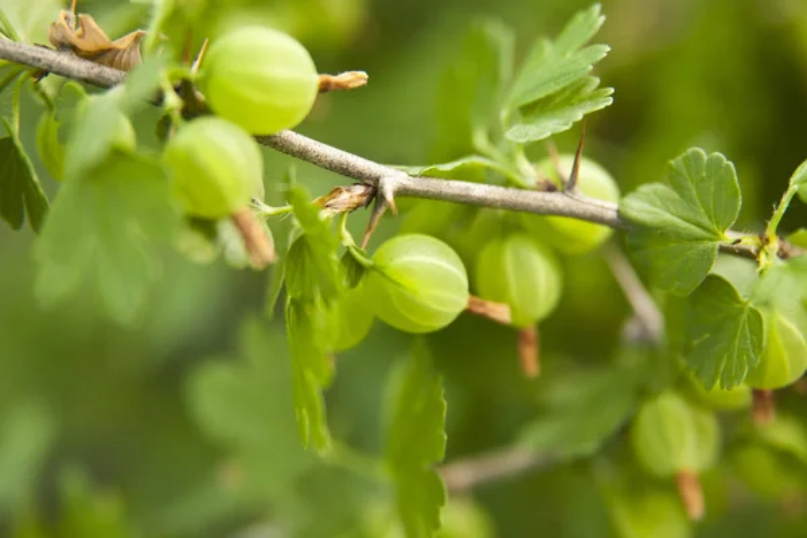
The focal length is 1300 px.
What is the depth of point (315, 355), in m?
0.165
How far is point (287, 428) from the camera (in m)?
0.268
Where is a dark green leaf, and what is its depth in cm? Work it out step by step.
Location: (108, 234)
Endpoints: (51, 304), (148, 159)
Apparent size = √((148 − 51)² + (304 − 159)²) = 174 px
True size ≈ 1.9 cm
Distance = focal length × true size ÷ apparent size = 1300 × 1.9 ÷ 174 = 14.2 cm
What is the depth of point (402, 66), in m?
0.332
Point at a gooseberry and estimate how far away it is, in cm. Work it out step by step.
Location: (260, 80)
Endpoints: (205, 58), (314, 100)
Apparent size = √((314 − 205)² + (100 − 58)²) = 117 px
True size ≈ 1.4 cm
Distance = focal length × true size ÷ apparent size = 1300 × 1.4 ÷ 117 = 15.6 cm
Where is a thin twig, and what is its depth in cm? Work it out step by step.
Location: (490, 467)
Endpoints: (443, 478), (549, 457)
Apparent size = √((549 − 443)² + (478 − 457)²) = 108 px
True size ≈ 2.0 cm
Distance = focal length × true size ÷ apparent size = 1300 × 2.0 ÷ 108 = 24.1 cm
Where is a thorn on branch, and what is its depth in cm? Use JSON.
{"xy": [576, 166], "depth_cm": 17.4}
